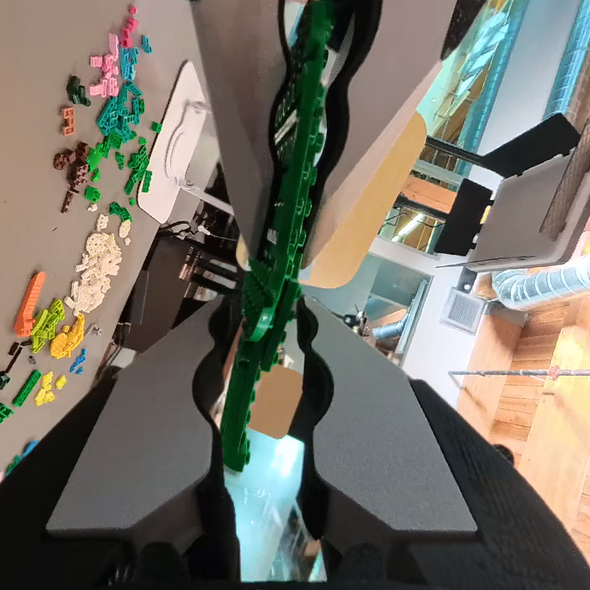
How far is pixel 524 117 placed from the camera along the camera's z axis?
4.92m

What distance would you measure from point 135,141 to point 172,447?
554 mm

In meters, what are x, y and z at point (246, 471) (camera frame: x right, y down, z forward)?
(-0.507, 1.820, 3.925)

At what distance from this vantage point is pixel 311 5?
0.11m

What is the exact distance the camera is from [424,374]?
14.044ft

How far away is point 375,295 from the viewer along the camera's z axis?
4828mm

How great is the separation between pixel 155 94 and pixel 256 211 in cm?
53.4

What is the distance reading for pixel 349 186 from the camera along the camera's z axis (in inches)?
4.71

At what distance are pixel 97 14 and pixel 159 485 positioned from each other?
465 millimetres

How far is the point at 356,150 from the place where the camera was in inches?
4.52

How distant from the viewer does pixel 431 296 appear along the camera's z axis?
443.7 cm

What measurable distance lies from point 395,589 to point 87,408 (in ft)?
0.22

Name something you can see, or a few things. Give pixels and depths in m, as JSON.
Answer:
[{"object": "plate", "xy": [297, 166], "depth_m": 0.108}]

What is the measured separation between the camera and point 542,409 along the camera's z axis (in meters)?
3.02

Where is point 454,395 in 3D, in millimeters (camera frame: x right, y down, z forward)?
(1638, 1078, 4268)
